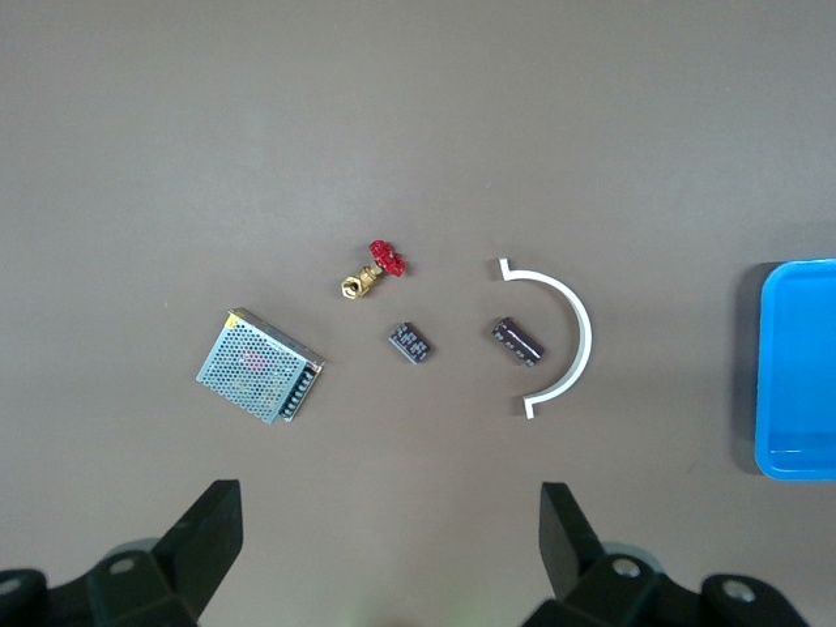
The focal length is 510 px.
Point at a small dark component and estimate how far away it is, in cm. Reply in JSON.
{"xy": [510, 333], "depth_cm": 60.4}
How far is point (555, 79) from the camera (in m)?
0.583
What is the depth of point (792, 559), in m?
0.648
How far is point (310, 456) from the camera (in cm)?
67.0
